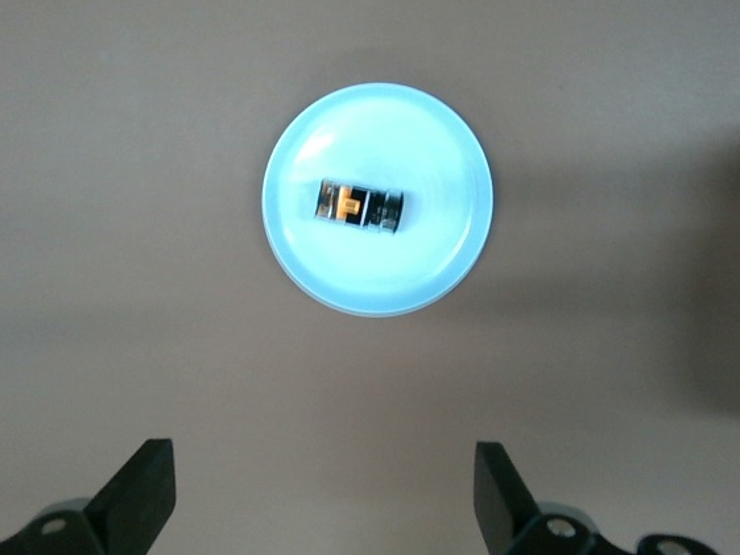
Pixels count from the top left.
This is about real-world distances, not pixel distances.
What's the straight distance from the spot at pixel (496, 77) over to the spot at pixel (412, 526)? 42.1 cm
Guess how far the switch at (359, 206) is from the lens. 39.3 cm
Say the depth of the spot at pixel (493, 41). 39.7 cm
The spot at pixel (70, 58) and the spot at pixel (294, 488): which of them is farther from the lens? the spot at pixel (294, 488)
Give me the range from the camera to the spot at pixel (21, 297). 45.9 cm
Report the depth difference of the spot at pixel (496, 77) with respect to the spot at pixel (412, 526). -10.2 cm
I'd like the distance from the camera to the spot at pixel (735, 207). 42.2 cm
